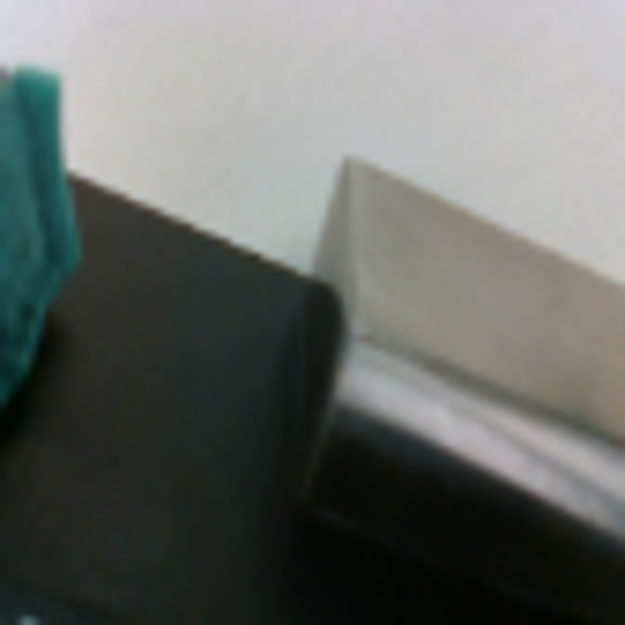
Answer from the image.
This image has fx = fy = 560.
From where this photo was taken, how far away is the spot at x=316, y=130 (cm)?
36.7 centimetres
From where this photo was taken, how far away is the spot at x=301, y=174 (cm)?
37.2 centimetres
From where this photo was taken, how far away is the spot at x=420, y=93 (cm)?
36.6 centimetres
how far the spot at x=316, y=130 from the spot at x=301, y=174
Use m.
0.032 metres
